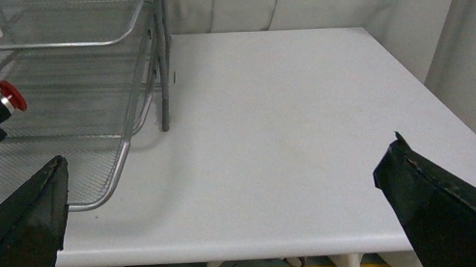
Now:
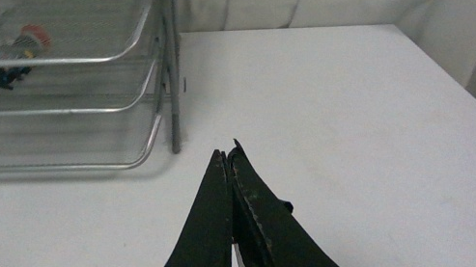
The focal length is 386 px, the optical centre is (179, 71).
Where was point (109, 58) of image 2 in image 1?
[109, 42]
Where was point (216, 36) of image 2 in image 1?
[203, 37]
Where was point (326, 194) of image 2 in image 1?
[292, 161]
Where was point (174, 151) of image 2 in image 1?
[163, 130]
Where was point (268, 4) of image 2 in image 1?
[249, 8]
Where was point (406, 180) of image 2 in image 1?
[360, 150]
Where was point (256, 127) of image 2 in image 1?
[235, 111]
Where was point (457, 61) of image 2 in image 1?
[416, 58]
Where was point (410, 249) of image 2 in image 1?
[358, 200]
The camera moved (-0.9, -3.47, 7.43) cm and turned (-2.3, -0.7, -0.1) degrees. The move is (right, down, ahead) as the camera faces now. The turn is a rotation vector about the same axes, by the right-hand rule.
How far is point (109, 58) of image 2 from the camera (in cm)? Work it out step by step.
Same point in image 1: (109, 42)
Lens distortion: small
Without the rotation = (109, 42) rotated by (2.3, 0.7, 0.1) degrees = (114, 26)
Disparity in y = 26 - 58 = -32 px
Pixels from centre = 26 - 71 = -45 px
Depth = (focal length * move down - pixels from centre * move ahead) / disparity = (386 * (-3.47) - (-45) * 7.43) / (-32) = (-1339.42 - (-334.35)) / (-32) = -1005.07 / (-32) = 31.4 cm
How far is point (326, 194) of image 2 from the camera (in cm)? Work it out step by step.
Same point in image 1: (292, 161)
Lens distortion: small
Without the rotation = (292, 161) rotated by (2.3, 0.7, 0.1) degrees = (296, 145)
Disparity in y = 145 - 194 = -49 px
Pixels from centre = 145 - 71 = 74 px
Depth = (focal length * move down - pixels from centre * move ahead) / disparity = (386 * (-3.47) - 74 * 7.43) / (-49) = (-1339.42 - 549.82) / (-49) = -1889.24 / (-49) = 38.6 cm
